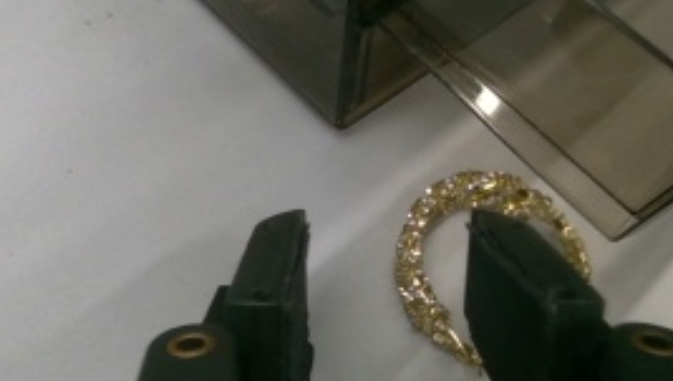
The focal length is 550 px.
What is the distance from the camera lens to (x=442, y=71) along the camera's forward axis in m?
0.108

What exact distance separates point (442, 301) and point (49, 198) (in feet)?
0.313

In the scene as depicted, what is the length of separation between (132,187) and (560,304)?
102mm

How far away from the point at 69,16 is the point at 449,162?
0.116 meters

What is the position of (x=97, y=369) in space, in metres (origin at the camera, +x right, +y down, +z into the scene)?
(-0.049, 0.037, 0.110)

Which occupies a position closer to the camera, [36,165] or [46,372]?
[46,372]

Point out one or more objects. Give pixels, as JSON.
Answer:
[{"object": "gold glittery ring", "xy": [414, 261]}]

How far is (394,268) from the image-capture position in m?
0.125

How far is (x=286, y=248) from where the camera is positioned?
0.085 m

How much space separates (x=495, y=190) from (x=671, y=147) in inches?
2.15

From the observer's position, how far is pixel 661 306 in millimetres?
126

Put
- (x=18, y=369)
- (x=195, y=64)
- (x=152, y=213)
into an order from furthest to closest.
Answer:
(x=195, y=64)
(x=152, y=213)
(x=18, y=369)

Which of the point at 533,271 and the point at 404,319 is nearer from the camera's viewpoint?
the point at 533,271

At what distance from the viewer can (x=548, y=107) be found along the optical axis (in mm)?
95

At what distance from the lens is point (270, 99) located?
0.149m

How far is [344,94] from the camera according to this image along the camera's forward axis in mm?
131

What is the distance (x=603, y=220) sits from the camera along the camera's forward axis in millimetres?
95

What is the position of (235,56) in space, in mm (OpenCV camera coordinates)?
(-28, -37, 156)
